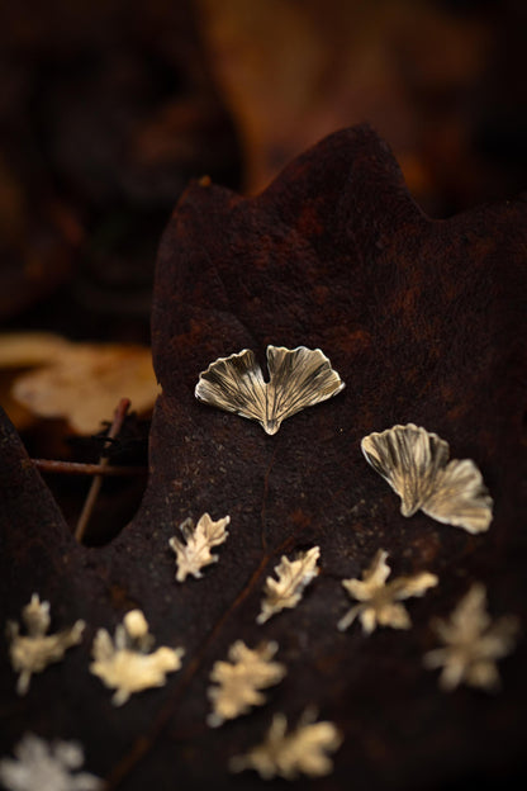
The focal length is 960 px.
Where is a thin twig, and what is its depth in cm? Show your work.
Pixel: (99, 478)
Opposite edges: (77, 540), (126, 398)
Size in the image = √((126 - 77)² + (540 - 398)²) = 150 px
True size ≈ 1.6 cm
Distance from the camera = focal length · true size / size in the image = 960 · 1.6 / 150 = 10.2 cm
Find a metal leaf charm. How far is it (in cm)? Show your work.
Pixel: (275, 394)
Opposite edges: (195, 391), (340, 378)
Size in the image = √((340 - 195)² + (391 - 378)²) = 146 px
True size ≈ 1.4 cm
Distance from the camera = focal length · true size / size in the image = 960 · 1.4 / 146 = 9.2 cm
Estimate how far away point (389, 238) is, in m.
0.095
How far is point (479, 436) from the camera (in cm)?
8.4
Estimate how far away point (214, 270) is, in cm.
9.9
